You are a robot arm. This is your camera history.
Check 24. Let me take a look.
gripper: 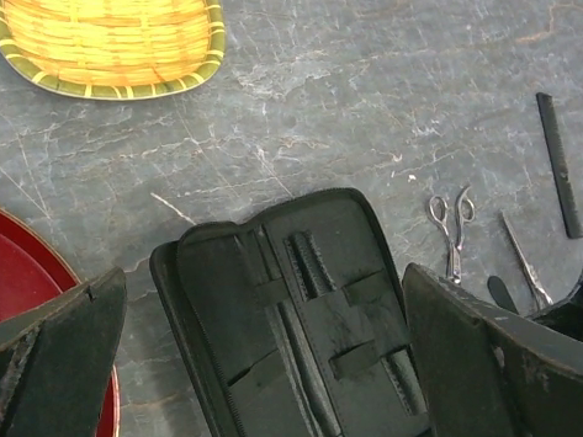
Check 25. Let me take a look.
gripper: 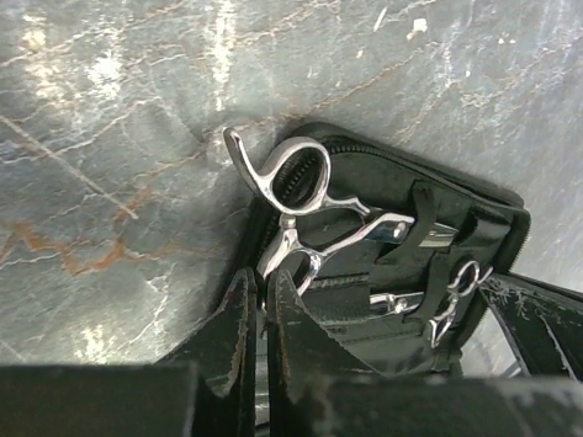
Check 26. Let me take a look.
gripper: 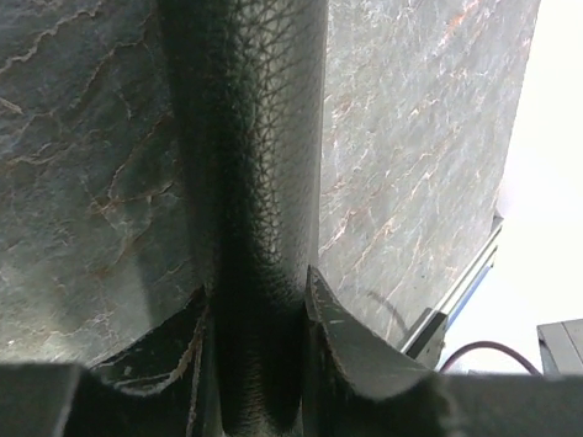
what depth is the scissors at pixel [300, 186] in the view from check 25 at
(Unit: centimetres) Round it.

15 centimeters

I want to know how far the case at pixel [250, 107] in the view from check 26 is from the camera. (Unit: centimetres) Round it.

6 centimeters

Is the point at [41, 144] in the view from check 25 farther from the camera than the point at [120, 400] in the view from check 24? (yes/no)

no

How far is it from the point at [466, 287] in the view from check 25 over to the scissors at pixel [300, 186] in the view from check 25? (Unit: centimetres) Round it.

17 centimeters

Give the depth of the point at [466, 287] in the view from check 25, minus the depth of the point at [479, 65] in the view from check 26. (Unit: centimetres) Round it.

-10 centimeters

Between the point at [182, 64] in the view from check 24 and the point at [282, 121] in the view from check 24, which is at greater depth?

the point at [282, 121] in the view from check 24

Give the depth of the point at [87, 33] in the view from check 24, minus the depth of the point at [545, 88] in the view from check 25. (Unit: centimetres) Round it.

9 centimeters

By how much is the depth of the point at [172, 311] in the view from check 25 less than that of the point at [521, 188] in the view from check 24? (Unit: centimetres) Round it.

40 centimeters

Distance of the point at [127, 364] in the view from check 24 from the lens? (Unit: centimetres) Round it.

33 centimeters

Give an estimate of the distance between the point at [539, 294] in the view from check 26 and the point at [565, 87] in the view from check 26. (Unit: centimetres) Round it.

28 centimeters

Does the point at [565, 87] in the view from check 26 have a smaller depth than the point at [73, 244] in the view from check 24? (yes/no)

no

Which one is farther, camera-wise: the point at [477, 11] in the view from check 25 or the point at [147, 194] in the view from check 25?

the point at [477, 11] in the view from check 25

